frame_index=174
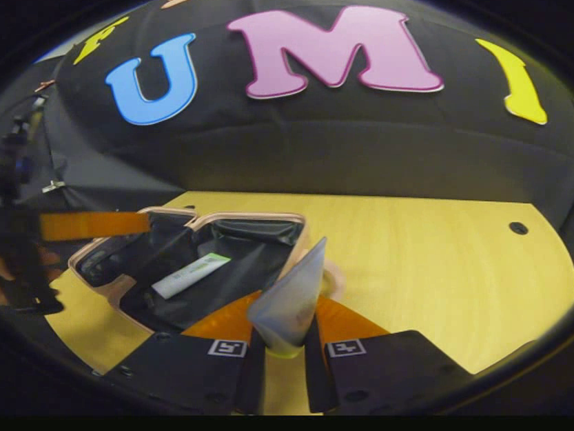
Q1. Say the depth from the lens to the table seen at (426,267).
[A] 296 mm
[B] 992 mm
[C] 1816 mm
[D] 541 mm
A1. A

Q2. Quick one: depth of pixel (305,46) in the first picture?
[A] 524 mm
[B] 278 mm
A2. B

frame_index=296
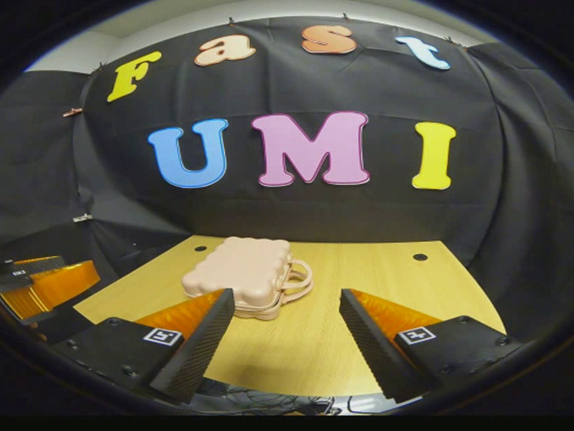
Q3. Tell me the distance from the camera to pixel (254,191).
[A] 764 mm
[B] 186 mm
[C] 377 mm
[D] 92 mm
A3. A

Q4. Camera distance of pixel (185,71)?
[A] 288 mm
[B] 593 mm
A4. B

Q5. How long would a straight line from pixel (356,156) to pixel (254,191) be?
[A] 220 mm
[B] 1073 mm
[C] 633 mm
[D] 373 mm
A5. D

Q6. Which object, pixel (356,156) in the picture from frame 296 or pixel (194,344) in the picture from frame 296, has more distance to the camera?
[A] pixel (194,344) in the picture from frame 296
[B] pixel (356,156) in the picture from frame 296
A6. B

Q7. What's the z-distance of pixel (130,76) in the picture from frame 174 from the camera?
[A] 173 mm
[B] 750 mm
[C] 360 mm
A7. C

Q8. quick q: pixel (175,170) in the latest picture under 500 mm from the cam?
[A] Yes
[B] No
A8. B

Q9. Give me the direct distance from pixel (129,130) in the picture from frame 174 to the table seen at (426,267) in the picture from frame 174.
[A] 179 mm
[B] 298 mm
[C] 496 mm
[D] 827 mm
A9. D

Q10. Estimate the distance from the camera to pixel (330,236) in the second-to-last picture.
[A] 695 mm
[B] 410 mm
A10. B

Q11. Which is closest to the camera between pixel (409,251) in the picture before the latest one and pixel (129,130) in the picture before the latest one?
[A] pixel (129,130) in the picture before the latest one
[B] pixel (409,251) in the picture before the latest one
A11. B

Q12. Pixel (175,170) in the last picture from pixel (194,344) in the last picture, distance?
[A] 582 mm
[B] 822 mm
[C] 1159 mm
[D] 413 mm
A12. B

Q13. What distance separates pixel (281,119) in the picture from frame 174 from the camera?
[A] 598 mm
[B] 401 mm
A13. B

